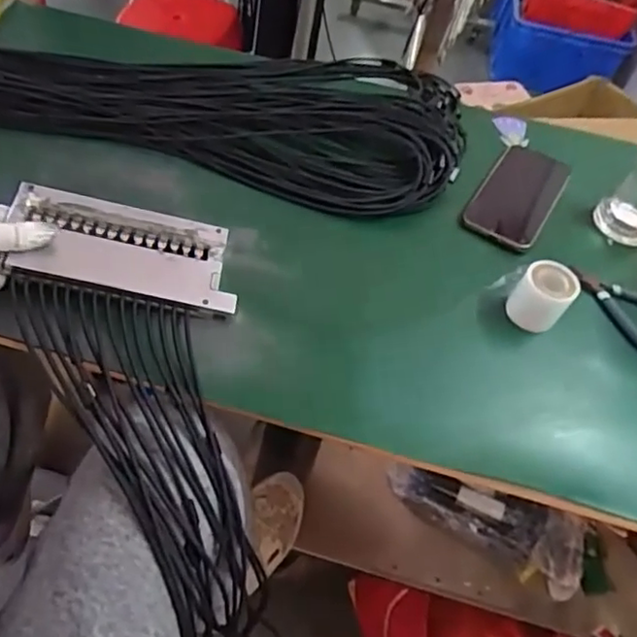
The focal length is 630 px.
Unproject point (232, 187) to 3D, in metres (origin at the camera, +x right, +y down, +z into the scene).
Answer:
(-0.093, -0.141, 0.664)

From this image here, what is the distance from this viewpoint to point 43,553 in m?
0.483

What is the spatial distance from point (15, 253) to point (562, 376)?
496 mm

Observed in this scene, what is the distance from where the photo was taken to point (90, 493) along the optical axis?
0.485m

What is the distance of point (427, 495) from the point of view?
954 millimetres

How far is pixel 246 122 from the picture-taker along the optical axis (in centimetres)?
69.7

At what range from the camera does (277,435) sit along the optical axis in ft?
3.127

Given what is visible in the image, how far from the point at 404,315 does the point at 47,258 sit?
328 millimetres

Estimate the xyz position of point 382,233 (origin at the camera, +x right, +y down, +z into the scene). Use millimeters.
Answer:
(65, -89, 659)

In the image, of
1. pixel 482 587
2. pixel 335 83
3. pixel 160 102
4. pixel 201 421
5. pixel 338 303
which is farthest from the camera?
pixel 482 587

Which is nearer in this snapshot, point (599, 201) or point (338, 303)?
point (338, 303)

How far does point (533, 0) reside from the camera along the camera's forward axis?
6.347ft

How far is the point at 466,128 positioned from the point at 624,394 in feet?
1.172

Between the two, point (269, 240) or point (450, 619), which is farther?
point (450, 619)

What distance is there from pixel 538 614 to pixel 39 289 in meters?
0.777

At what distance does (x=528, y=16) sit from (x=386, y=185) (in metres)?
1.651

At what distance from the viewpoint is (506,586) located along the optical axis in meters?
0.925

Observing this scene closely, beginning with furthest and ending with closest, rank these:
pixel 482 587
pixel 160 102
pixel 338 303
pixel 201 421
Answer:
pixel 482 587 > pixel 160 102 > pixel 338 303 > pixel 201 421

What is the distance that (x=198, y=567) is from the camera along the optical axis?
49.3cm

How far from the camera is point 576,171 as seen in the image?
73.7 centimetres

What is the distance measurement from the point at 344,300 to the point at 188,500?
0.229m

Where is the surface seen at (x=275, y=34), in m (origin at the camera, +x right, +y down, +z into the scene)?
(-0.095, -0.627, 1.341)

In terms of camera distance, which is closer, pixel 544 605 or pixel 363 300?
pixel 363 300
